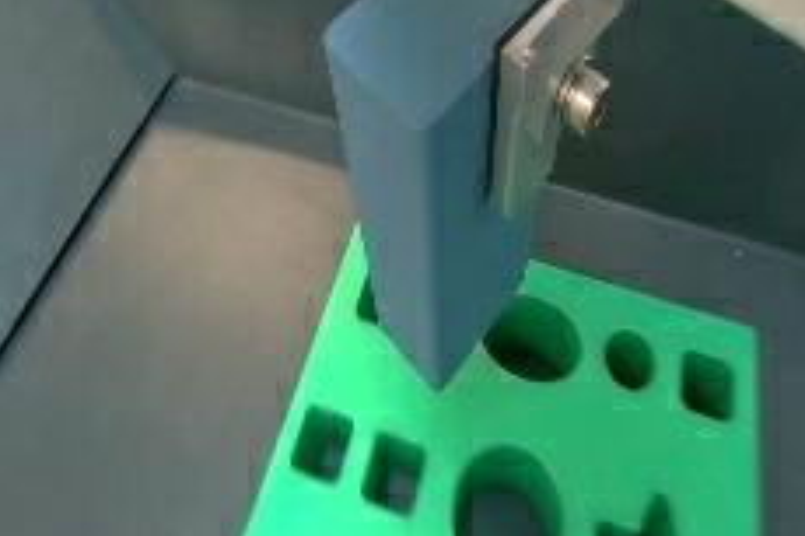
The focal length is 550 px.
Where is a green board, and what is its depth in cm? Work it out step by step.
Location: (579, 506)
Edges: (274, 462), (757, 462)
Size in the image = 757 - 274 = 483 px
Physical size: about 23.7 cm
Distance = focal length * physical size / size in the image = 550 * 23.7 / 483 = 27.0 cm
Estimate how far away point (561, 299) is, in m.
0.305
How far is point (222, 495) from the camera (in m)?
0.316
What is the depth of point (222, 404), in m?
0.340
